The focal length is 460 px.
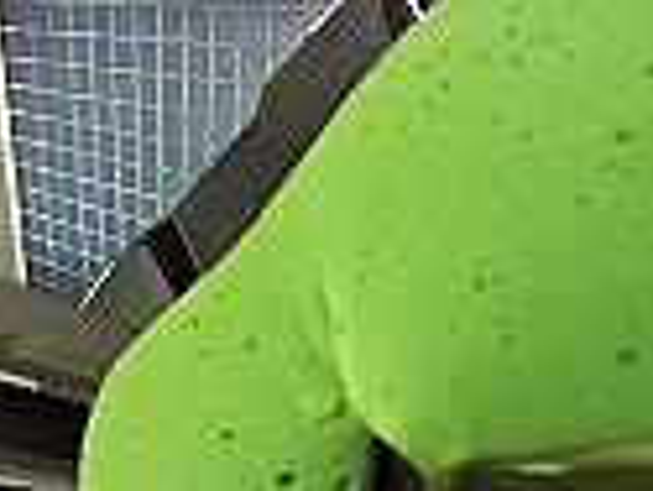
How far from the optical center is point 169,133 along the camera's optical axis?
2.515 ft

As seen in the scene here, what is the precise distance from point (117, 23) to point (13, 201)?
0.510m

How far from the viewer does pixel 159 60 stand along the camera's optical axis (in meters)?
0.736

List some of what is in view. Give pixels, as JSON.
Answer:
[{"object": "sponge", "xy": [535, 237]}]

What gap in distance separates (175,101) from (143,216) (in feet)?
0.754

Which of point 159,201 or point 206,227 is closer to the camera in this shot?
point 206,227

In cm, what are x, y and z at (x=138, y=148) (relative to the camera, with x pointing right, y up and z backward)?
(-33.3, 17.1, -81.2)

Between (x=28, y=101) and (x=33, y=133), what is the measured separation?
0.060m

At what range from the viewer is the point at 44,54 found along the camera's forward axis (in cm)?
85.6

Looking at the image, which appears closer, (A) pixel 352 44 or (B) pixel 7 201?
(A) pixel 352 44

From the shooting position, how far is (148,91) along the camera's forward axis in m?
0.763

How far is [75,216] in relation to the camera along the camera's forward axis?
94.0 centimetres

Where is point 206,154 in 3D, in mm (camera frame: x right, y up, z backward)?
(-193, 148, -740)

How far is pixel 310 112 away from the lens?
0.348 meters

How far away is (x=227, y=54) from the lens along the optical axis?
2.215ft

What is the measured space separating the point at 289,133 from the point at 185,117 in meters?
0.445

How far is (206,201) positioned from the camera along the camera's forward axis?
1.553 feet

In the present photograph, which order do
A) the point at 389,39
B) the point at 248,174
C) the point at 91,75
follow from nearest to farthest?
1. the point at 389,39
2. the point at 248,174
3. the point at 91,75
